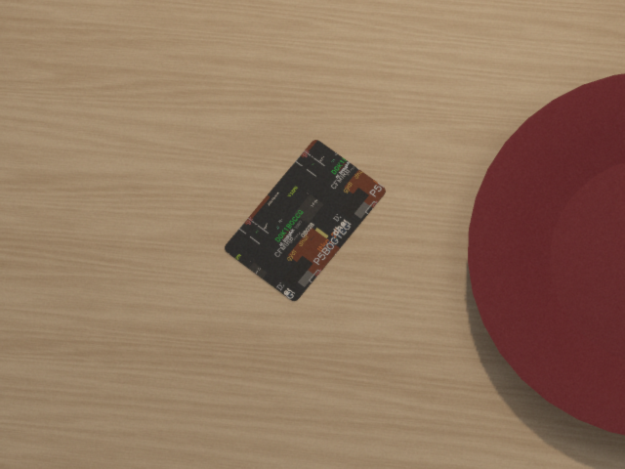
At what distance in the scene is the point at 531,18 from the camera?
1274 mm

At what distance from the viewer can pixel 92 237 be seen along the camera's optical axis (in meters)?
1.250

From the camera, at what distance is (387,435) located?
1.198 meters

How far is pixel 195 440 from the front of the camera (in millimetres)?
1206

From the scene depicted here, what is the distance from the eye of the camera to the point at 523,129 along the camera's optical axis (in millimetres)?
1227

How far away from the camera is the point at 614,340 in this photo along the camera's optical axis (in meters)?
1.202

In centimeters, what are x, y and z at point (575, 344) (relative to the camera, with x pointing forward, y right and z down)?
(120.0, 14.7, 6.1)

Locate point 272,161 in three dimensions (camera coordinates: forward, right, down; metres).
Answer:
(1.257, -0.023, -0.042)

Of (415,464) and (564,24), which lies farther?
(564,24)

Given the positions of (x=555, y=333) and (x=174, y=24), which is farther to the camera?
(x=174, y=24)

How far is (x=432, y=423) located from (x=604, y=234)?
146 millimetres

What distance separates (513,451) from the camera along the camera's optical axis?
1.190 metres

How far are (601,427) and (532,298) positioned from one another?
0.086 meters

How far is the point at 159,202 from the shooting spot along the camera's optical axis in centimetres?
125.4

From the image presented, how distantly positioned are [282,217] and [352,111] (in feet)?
0.251

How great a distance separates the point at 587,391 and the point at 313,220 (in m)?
0.187

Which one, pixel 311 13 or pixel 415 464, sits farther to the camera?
pixel 311 13

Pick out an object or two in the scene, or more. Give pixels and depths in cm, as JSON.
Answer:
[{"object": "card", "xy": [305, 220], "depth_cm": 124.2}]
